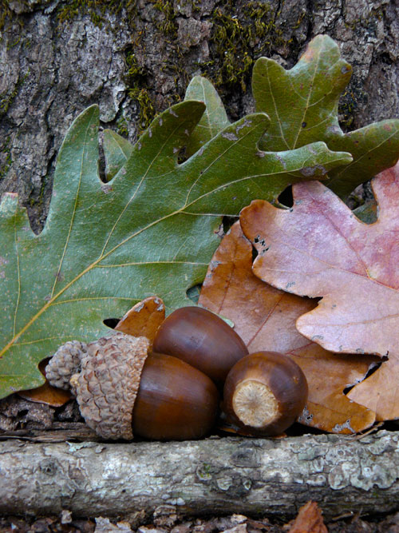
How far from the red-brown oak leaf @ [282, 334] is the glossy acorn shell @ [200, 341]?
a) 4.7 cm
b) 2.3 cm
b
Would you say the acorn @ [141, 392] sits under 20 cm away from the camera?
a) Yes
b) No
a
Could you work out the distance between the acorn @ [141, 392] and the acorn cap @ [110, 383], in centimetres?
0.7 cm
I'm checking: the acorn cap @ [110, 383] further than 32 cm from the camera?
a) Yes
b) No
b
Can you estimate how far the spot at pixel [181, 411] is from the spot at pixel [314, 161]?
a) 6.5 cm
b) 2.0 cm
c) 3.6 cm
a
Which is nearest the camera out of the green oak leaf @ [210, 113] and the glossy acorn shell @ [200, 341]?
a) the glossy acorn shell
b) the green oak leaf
a
